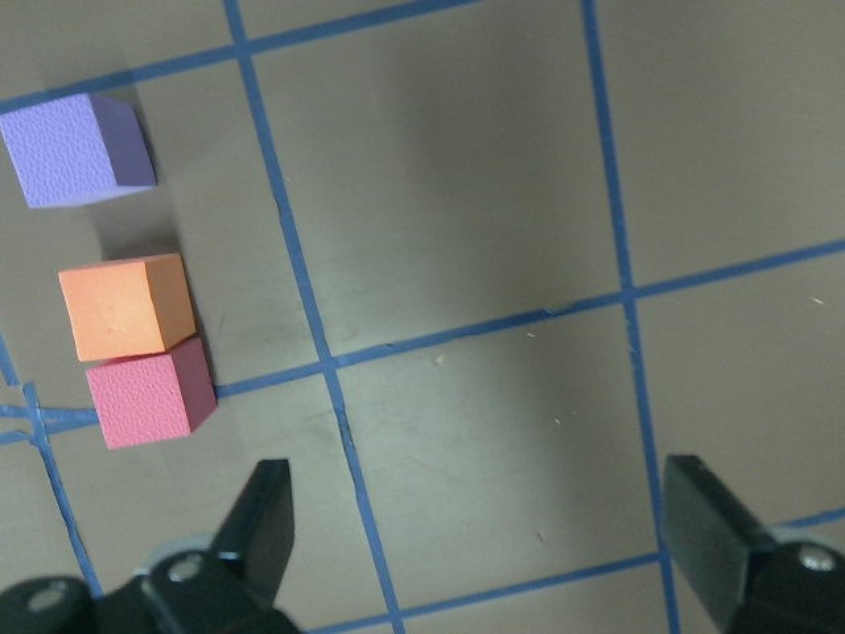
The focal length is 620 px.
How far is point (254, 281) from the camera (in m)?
0.461
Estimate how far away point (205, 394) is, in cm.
46.2
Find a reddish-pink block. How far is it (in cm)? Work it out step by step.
Pixel: (143, 392)
Edge pixels: (142, 356), (167, 439)
Apparent size = sqrt((167 - 142)^2 + (439 - 356)^2) = 87 px
Real size ≈ 6.0 cm
Distance = focal length * real size / apparent size = 620 * 6.0 / 87 = 42.8 cm
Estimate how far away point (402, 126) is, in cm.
43.8
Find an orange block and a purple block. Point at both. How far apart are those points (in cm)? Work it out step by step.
Orange block: at (122, 307), depth ≈ 40.6 cm
Purple block: at (73, 148), depth ≈ 37.5 cm
Difference across the image ≈ 9.7 cm
Depth difference = 40.6 - 37.5 = 3.1 cm
Total distance = sqrt(difference across the image^2 + depth difference^2) = sqrt(9.7^2 + 3.1^2) = 10.2 cm
